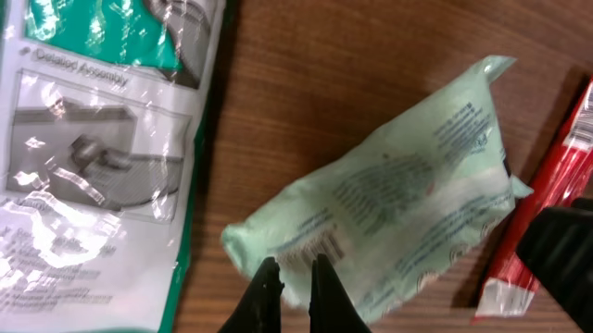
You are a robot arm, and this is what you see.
**Question:** The point at (247,278) closer than the point at (302,188)?
**Answer:** No

**Question:** At what distance from the camera does the point at (316,64) appear? I need it in mm. Digits only.
**Answer:** 121

**Question:** farther from camera: the point at (274,158) than the point at (499,261)?
**Answer:** No

**Question:** Tell me how far into the scene the point at (218,212) sits, measured from the camera. I need it in mm. Digits only.
**Answer:** 129

**Question:** How far do you reckon the point at (499,261) is from the point at (316,64)? I need it in mm. Digits only.
**Answer:** 154

